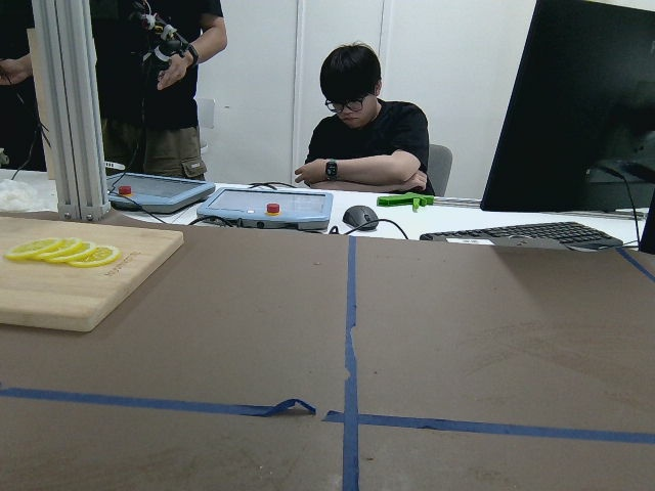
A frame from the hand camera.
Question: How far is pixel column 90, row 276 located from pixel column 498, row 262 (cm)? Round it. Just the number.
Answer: 51

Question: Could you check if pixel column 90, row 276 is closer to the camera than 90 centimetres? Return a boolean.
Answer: True

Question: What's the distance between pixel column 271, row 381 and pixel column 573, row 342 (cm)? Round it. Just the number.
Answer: 30

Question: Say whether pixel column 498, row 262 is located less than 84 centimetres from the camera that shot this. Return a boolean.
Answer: True

